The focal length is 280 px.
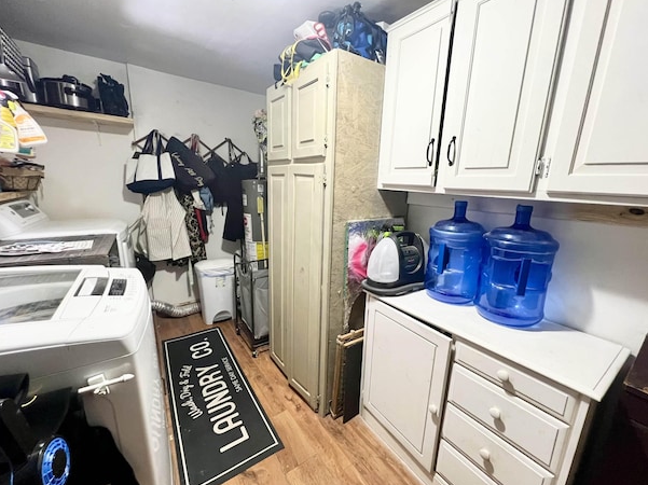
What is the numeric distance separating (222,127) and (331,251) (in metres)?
2.13

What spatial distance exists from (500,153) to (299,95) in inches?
42.2

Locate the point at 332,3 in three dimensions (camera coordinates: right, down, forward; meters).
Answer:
(0.05, -1.24, 1.47)

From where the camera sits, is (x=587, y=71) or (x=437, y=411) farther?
(x=437, y=411)

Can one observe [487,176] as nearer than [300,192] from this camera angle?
Yes

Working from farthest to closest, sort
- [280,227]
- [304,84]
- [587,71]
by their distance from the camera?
[280,227] → [304,84] → [587,71]

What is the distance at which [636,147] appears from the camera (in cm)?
78

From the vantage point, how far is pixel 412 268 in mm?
1476

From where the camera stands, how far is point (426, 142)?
4.22ft

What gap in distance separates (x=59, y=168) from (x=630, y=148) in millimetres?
3360

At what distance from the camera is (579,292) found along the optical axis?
3.76 feet

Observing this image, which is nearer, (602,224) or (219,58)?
(602,224)

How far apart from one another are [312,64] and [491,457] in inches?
74.1

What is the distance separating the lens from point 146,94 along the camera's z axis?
97.5 inches

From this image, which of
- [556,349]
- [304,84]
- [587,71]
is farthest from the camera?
[304,84]

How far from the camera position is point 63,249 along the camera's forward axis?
1443mm

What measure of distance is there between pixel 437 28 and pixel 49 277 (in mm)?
1834

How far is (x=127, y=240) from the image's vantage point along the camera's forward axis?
222 cm

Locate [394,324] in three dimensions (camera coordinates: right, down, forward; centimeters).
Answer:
(34, 40, 135)

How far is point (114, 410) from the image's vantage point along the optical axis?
2.26 feet

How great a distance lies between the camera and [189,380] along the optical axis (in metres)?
1.96

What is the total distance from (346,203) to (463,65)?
758mm

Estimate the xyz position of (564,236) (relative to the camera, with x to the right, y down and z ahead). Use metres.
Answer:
(1.02, -0.02, 1.17)
